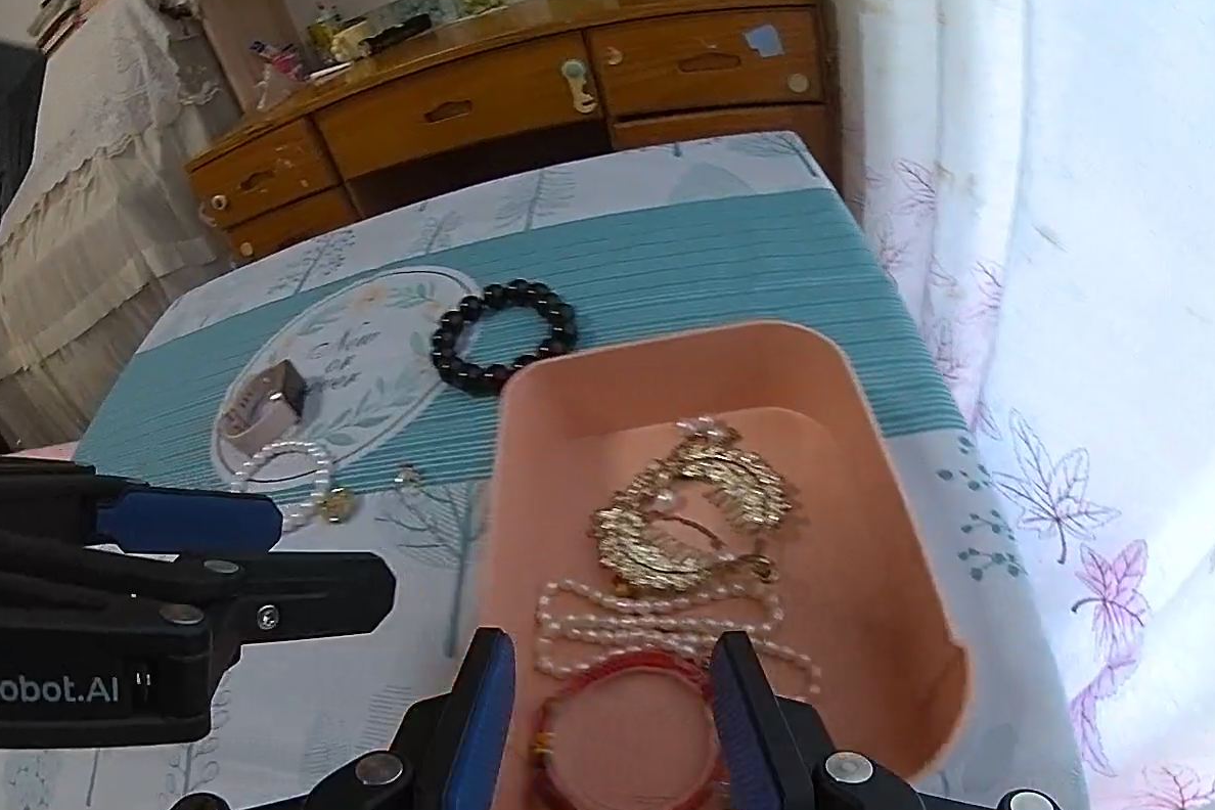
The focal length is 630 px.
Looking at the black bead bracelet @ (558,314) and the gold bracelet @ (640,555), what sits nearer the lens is the gold bracelet.
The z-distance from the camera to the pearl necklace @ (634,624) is 21.2 cm.
